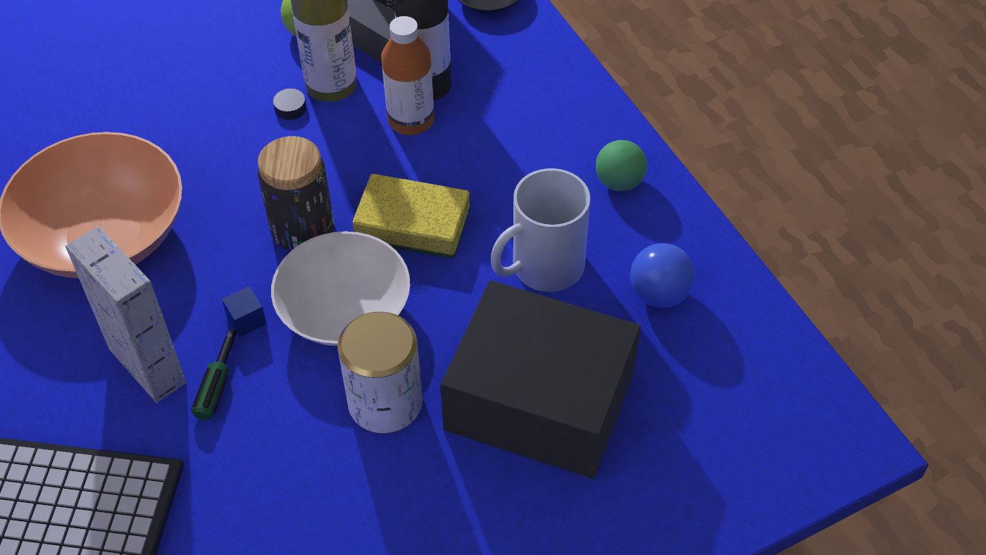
How far into the scene is the cube at pixel (x=244, y=311), counting from the camera? Answer in feet. Format: JSON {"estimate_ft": 4.5}
I need to know which of the surface at (x=611, y=317) and the surface at (x=980, y=38) is farther from the camera. Format: JSON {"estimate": "surface at (x=980, y=38)"}
Along the viewing direction, how far away is the surface at (x=52, y=502)? Answer in feet. Format: JSON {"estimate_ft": 4.1}
Tell me the distance from the camera to the surface at (x=639, y=263). Answer in feet. Format: JSON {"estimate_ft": 4.5}
what depth is the jar at pixel (x=294, y=191) at
Answer in feet. Format: JSON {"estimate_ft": 4.5}
how about the mug at pixel (x=546, y=244), is it farther than 2 feet from the camera
Format: JSON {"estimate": true}
Find the distance between the ball at pixel (x=621, y=165) and the jar at pixel (x=294, y=191). Answer in feet. Format: JSON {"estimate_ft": 1.2}
